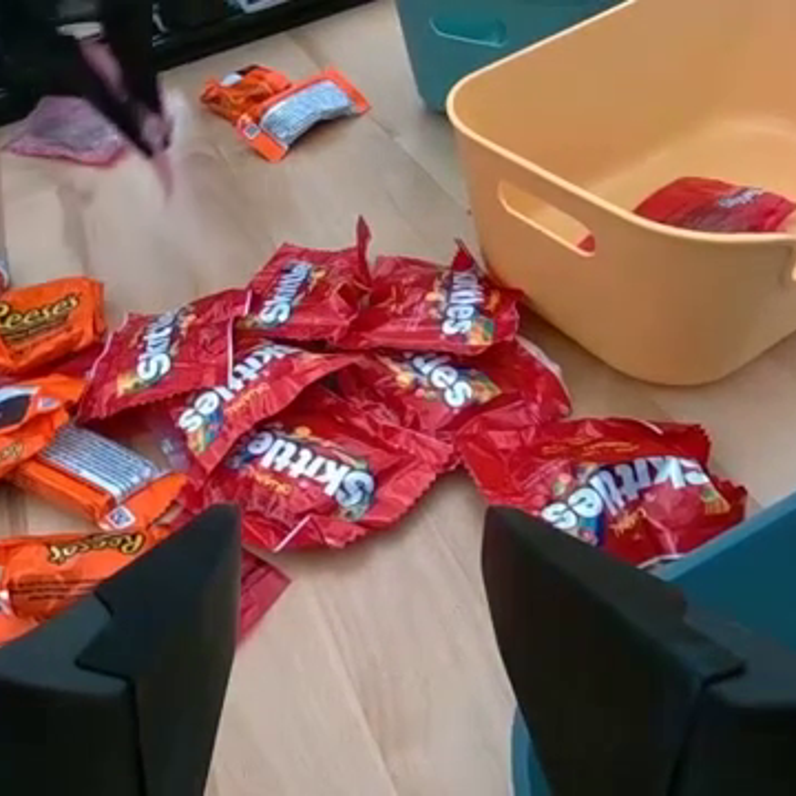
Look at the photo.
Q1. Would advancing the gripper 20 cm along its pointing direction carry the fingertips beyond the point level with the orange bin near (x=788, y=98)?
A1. Nope

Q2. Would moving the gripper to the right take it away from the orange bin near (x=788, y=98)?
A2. Nope

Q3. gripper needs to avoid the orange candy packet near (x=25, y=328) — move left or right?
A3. right

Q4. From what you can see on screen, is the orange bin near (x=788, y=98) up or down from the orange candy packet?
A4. up

